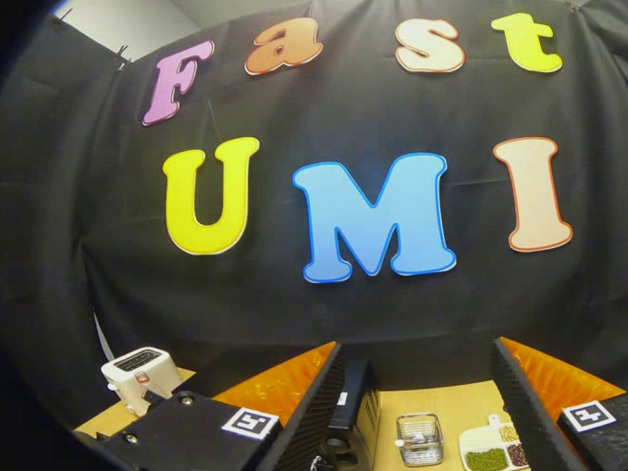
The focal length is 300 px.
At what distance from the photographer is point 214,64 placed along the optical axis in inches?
30.32

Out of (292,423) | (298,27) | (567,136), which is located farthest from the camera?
(298,27)

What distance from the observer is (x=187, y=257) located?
0.765m

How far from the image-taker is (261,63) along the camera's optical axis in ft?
2.397

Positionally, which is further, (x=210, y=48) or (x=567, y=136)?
(x=210, y=48)

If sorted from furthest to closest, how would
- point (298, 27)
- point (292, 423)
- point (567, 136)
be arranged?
point (298, 27), point (567, 136), point (292, 423)

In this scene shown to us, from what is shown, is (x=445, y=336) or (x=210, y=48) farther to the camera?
(x=210, y=48)

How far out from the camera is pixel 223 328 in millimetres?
748

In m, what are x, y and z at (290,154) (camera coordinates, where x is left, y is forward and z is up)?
(0.065, 0.705, 0.221)

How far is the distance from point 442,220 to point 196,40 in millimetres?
1087

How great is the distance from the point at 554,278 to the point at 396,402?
0.510 metres

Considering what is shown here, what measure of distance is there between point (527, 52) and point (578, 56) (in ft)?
0.583

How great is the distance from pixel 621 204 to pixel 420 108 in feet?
1.927

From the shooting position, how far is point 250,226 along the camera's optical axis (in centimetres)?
73.3

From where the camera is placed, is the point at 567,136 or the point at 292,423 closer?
the point at 292,423

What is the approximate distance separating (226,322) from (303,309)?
23.1 centimetres

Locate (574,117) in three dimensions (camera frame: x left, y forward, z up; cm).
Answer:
(-63.7, 48.0, 35.1)

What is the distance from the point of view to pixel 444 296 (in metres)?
0.604

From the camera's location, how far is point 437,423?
41.4 centimetres

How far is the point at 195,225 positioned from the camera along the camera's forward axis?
0.755 metres

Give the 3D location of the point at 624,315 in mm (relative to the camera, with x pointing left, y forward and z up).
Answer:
(-753, 413, -260)

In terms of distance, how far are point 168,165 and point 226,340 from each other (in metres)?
0.559

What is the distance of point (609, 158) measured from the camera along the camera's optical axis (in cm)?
43.5
